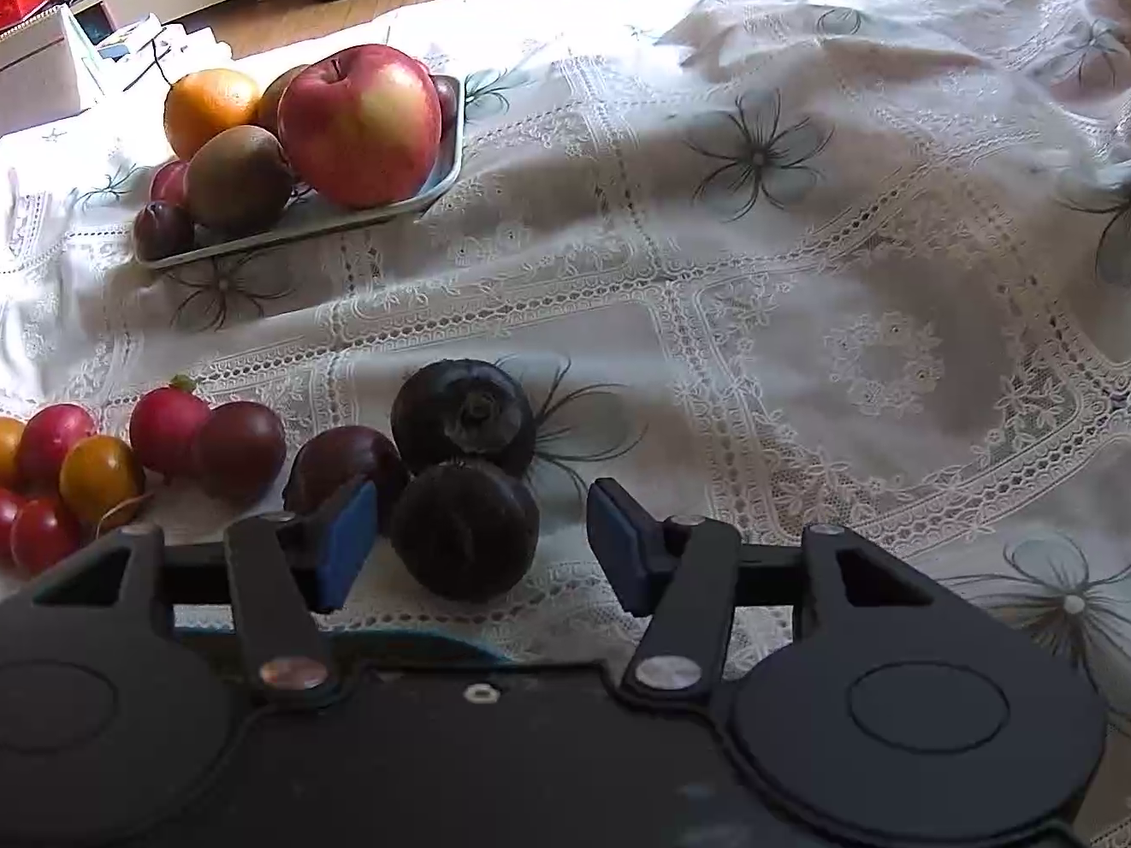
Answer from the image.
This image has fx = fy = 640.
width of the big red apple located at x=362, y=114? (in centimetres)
roughly 7.4 cm
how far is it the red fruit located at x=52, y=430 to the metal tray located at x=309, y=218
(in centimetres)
It comes to 16.4 cm.
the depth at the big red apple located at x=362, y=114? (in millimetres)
255 mm from the camera.
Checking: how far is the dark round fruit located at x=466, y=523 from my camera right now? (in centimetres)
Around 16.3 cm.
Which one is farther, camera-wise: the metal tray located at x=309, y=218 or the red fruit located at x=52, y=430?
It would be the metal tray.
